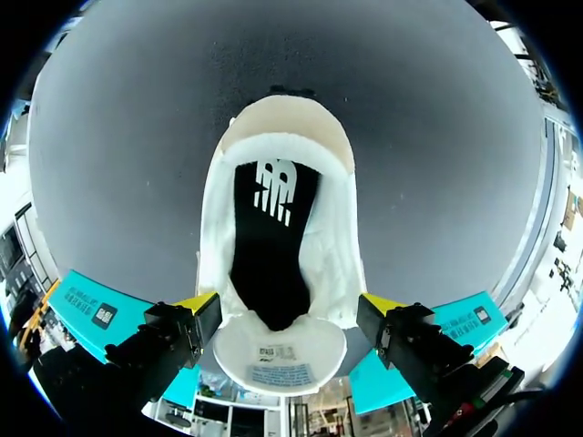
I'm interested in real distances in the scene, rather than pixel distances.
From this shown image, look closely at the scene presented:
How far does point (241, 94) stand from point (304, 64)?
6.4 centimetres

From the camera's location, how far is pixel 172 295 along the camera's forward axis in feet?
0.810

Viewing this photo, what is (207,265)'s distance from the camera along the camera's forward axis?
0.109 meters

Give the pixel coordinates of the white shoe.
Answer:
(342, 237)

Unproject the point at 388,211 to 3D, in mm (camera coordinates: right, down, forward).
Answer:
(109, -13, 194)

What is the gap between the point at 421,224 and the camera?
0.203 metres

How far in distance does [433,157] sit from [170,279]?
376 millimetres

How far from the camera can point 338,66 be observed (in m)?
0.129

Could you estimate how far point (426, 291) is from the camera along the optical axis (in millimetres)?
263

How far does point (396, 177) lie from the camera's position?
0.582 feet

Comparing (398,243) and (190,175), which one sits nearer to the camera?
(190,175)

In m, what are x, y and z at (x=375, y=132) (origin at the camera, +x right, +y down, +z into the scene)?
(0.082, -0.087, 0.158)

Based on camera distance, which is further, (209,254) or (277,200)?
(277,200)

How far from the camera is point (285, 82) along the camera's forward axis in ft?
0.450

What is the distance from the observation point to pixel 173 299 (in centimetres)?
25.2

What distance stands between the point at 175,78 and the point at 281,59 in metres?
0.107

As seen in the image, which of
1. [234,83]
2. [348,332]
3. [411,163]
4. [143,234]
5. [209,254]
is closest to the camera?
[209,254]

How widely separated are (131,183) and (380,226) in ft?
0.980
